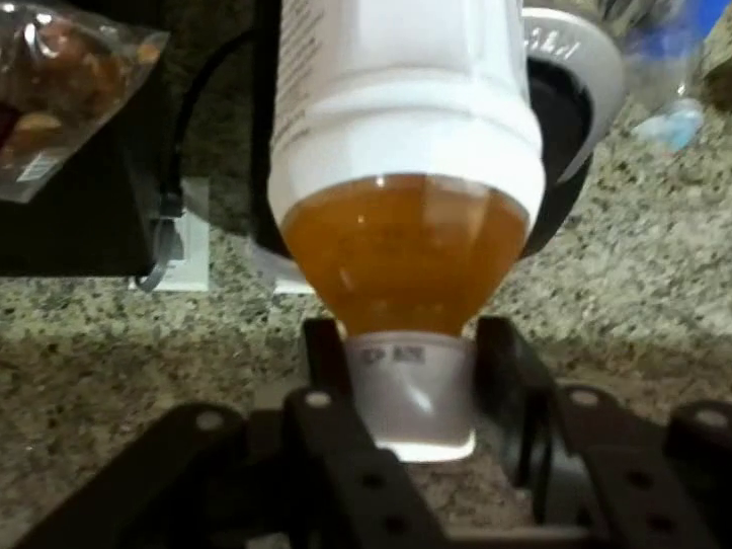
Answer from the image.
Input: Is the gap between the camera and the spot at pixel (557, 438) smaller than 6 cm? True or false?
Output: False.
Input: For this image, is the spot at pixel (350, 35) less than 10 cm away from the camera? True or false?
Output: False.
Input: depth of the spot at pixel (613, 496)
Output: About 9.8 cm.
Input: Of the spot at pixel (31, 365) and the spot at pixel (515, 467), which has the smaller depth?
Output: The spot at pixel (515, 467) is the nearer one.
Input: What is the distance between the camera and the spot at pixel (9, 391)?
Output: 55.8 cm or so.
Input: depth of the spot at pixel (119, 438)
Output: It's roughly 56.5 cm from the lens.
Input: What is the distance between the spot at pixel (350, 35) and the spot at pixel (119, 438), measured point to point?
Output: About 47.2 cm apart.
